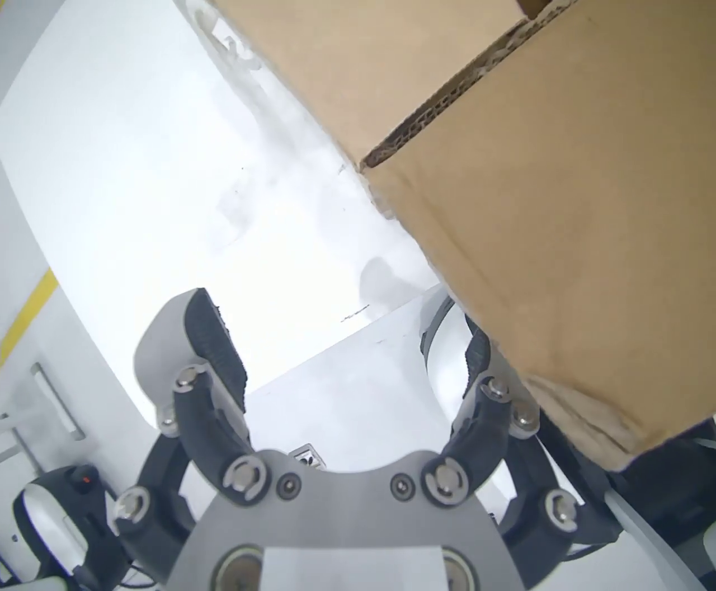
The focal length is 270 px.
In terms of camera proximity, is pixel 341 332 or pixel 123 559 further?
pixel 123 559

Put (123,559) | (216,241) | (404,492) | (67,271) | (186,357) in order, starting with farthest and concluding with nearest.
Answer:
1. (123,559)
2. (67,271)
3. (216,241)
4. (186,357)
5. (404,492)

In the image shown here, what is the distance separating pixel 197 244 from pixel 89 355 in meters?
1.427

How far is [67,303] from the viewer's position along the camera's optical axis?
1.181m

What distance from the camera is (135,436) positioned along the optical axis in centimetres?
123.8

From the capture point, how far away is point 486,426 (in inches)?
2.88

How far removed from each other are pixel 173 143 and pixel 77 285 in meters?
0.257

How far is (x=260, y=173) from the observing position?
0.930 feet

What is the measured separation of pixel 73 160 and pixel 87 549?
1.759m

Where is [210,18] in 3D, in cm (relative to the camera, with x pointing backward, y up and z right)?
(-26.4, 30.4, -15.1)

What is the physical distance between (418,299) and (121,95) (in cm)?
43.6

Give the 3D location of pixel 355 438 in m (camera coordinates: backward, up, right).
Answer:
(-0.389, -0.206, 0.010)

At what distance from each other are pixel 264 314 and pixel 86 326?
299 mm

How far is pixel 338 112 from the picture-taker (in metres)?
0.107

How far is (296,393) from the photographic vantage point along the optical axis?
15.19 inches

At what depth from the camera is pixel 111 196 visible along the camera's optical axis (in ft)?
1.071

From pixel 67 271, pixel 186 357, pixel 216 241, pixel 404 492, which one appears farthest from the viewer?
pixel 67 271

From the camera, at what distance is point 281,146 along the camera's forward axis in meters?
0.274

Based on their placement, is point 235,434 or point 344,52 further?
point 344,52

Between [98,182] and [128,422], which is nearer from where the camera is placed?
[98,182]

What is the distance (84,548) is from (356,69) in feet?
6.553

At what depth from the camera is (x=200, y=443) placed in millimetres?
66

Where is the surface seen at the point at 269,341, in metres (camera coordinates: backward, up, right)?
(-0.317, -0.051, -0.093)
